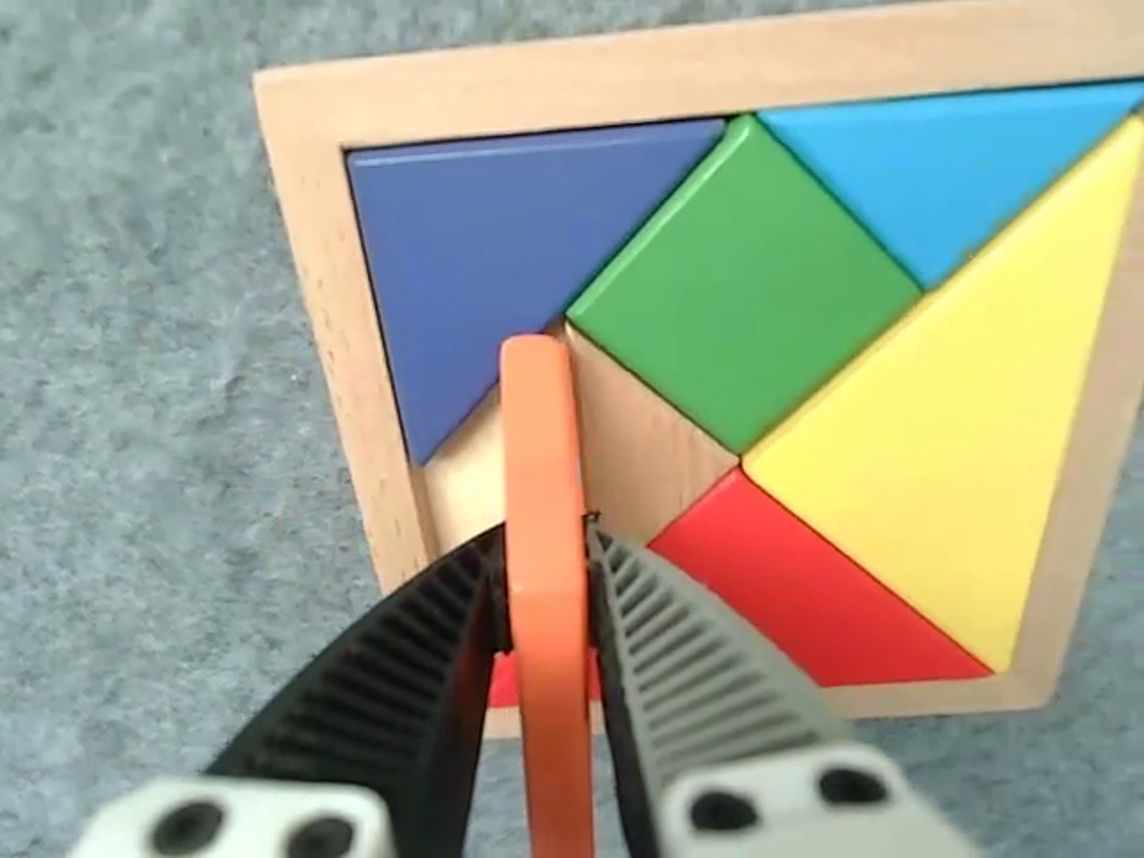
Reading the image from its top edge downward, does the green square come before the red triangle near (814, 590)?
A: yes
B: no
-> A
Does moving the light blue triangle near (928, 161) leftward, as the camera sees it, eat into the gap between it and the green square?
A: yes
B: no
-> A
Suppose a camera move to centre the light blue triangle near (928, 161) is too large. Which side of centre will the light blue triangle near (928, 161) end up on, left or right?
A: right
B: left
-> B
If you rotated the image a half turn, which side of the green square would the yellow triangle near (950, 428) be on, right or left?
A: right
B: left
-> B
Does the right half of the photo contain less or more of the square wooden tray near (317, 306) than the left half?
A: more
B: less
-> B
